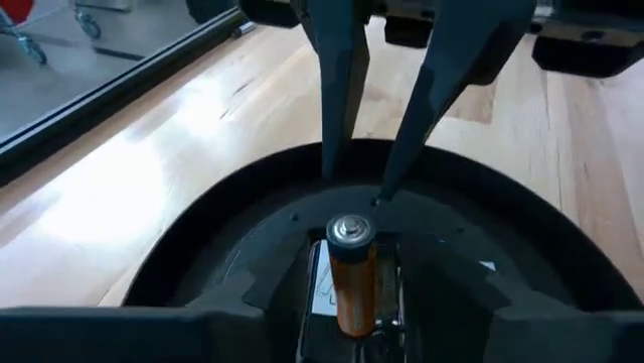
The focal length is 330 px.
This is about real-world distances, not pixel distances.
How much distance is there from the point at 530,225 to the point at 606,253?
0.217ft

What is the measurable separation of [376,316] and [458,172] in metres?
0.096

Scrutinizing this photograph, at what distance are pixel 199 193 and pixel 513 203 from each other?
0.192m

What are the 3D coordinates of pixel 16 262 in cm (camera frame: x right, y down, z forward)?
(-18.4, 4.7, 19.3)

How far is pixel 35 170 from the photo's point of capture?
0.252 meters

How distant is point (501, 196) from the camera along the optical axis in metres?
0.166

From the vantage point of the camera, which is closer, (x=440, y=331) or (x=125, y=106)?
(x=440, y=331)

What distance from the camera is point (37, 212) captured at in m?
0.221

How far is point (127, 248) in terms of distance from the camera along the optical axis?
19.7cm

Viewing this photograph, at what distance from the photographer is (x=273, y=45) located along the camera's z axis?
395 mm

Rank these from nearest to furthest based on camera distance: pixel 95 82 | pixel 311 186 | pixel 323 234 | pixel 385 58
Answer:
pixel 323 234 → pixel 311 186 → pixel 385 58 → pixel 95 82

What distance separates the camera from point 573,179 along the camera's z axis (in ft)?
0.723

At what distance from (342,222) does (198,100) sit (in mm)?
268

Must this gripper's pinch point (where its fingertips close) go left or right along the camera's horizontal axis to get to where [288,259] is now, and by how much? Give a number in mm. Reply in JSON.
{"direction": "left", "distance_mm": 19}

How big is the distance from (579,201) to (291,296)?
21.9 cm

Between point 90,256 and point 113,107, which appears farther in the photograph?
point 113,107

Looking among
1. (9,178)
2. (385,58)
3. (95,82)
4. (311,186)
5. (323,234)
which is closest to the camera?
(323,234)

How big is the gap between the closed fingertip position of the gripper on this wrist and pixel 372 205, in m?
0.060

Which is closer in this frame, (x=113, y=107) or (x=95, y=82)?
(x=113, y=107)

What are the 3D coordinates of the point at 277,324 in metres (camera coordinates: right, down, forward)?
(-0.009, 0.026, 0.061)

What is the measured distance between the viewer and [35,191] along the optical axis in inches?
9.29

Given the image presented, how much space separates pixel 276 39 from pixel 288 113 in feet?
0.546

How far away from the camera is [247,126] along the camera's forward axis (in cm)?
28.0

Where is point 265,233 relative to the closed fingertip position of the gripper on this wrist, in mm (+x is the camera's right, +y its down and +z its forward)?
(-39, 5, 48)

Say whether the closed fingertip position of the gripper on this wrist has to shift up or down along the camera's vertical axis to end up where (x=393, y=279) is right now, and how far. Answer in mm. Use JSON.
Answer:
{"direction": "down", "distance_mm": 20}

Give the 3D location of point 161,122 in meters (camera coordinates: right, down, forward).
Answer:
(-0.146, -0.055, 0.291)

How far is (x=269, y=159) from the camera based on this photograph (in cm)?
19.2
